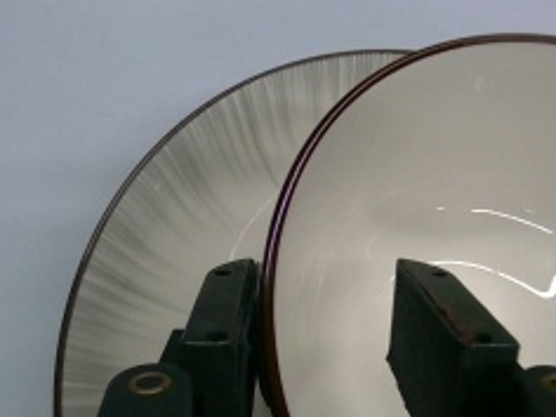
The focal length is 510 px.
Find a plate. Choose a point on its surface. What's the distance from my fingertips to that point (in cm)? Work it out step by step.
Where the fingertips would meet: pixel (319, 312), depth ≈ 11.4 cm
Plate: pixel (182, 224), depth ≈ 13.8 cm
Ahead = object depth − fingertip depth = 13.8 − 11.4 = 2.4 cm
Right of the fingertips ≈ -3.5 cm
Down from the fingertips ≈ -2.2 cm
Distance = √(ahead² + right² + down²) = √(2.4² + (-3.5)² + (-2.2)²) = 4.8 cm
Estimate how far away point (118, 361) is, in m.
0.12
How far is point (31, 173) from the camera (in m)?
0.16
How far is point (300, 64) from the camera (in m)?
0.14
